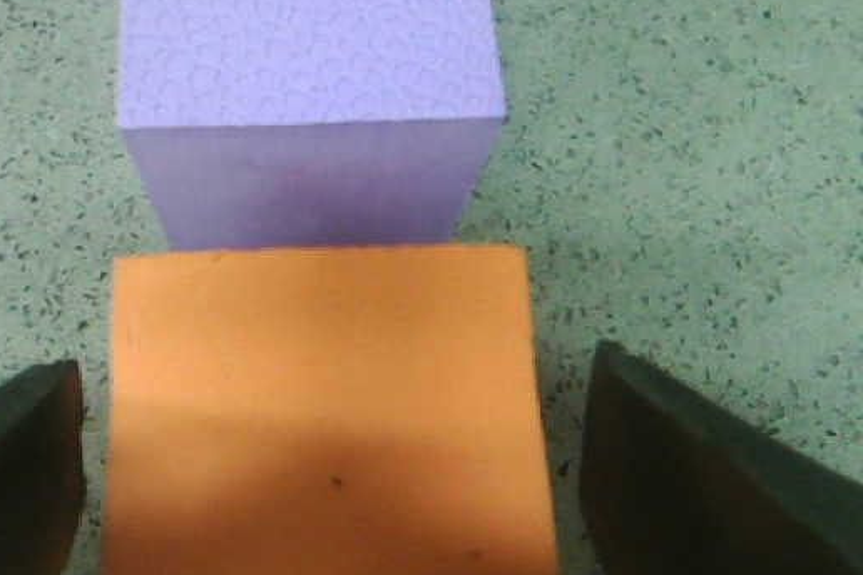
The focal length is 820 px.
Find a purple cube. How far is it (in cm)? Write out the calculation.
Position in the image: (315, 101)
Opposite edges: (121, 53), (497, 53)
Apparent size = 497 - 121 = 376 px
Actual size ≈ 6.0 cm
Distance = focal length * actual size / apparent size = 820 * 6.0 / 376 = 13.1 cm
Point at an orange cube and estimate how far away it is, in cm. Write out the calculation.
Position in the image: (330, 493)
Opposite edges: (109, 452), (544, 452)
Apparent size = 544 - 109 = 435 px
Actual size ≈ 5.7 cm
Distance = focal length * actual size / apparent size = 820 * 5.7 / 435 = 10.7 cm
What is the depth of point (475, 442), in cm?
10.8
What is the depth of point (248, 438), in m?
0.109
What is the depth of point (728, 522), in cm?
7.9
